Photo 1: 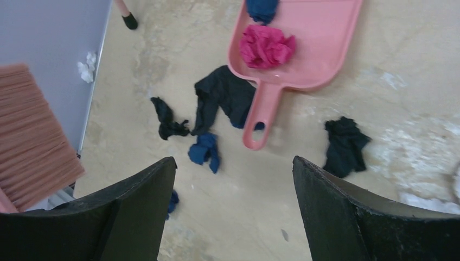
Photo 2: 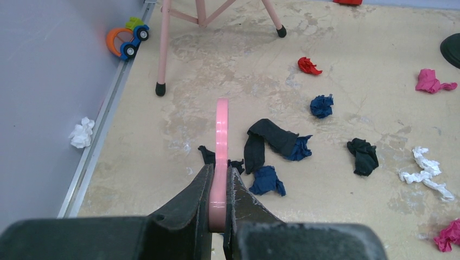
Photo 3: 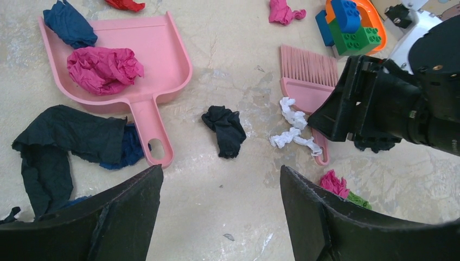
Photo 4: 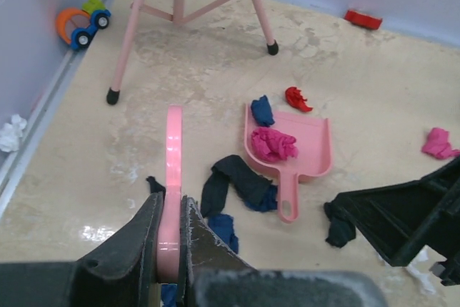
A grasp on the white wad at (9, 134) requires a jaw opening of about 3 cm.
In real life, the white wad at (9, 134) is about 6 cm long.
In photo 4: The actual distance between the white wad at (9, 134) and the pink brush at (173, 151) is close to 40 cm.
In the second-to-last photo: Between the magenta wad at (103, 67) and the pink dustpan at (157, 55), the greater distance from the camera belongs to the pink dustpan.
